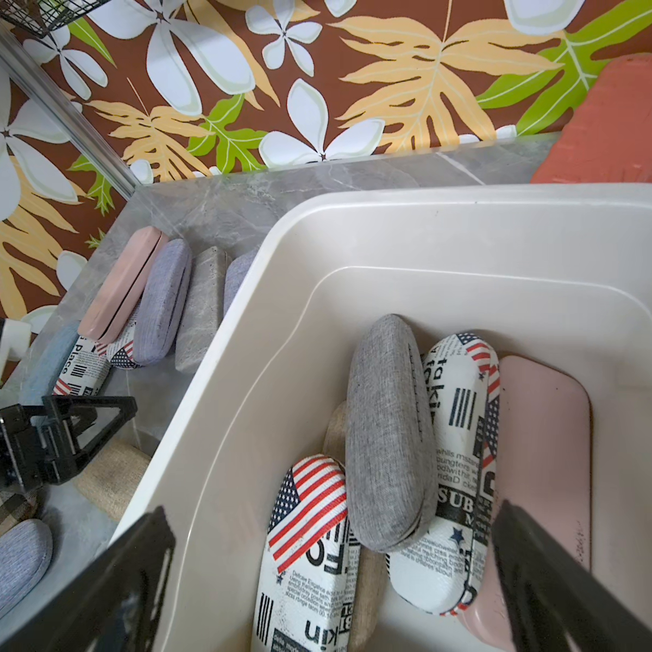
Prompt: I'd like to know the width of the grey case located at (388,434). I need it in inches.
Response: Around 2.2in

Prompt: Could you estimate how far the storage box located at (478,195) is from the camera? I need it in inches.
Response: Around 7.6in

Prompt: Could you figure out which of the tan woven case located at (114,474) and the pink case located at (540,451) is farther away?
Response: The tan woven case

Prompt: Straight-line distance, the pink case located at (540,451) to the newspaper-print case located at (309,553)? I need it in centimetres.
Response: Around 16.1cm

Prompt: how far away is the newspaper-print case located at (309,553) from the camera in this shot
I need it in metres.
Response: Around 0.229m

